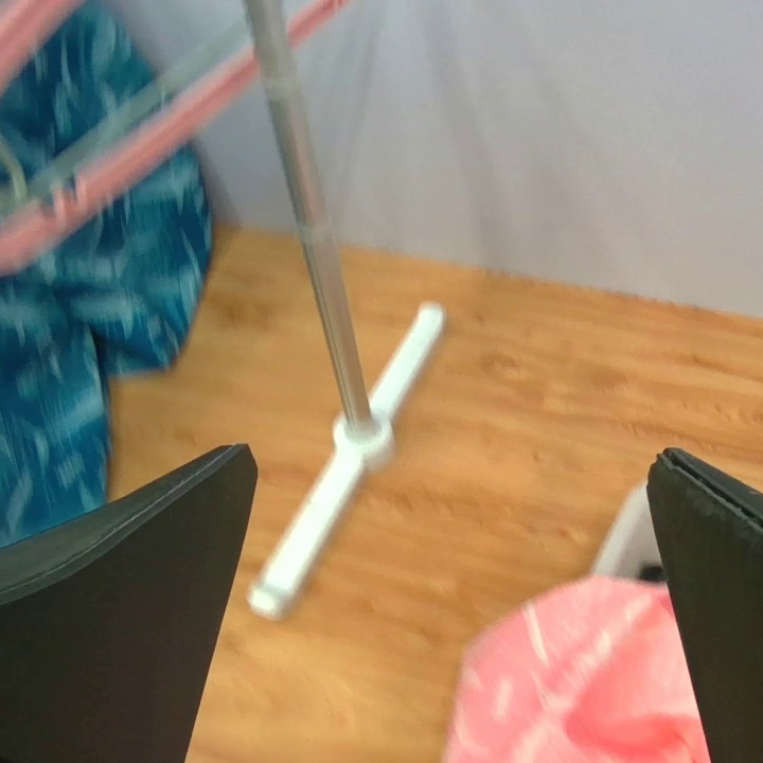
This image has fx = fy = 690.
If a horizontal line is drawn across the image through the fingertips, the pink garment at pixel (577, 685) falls below it.
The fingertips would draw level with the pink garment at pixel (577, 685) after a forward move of 0.030 meters.
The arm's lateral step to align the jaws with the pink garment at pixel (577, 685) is 0.074 meters right.
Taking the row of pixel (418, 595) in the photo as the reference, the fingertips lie above it.
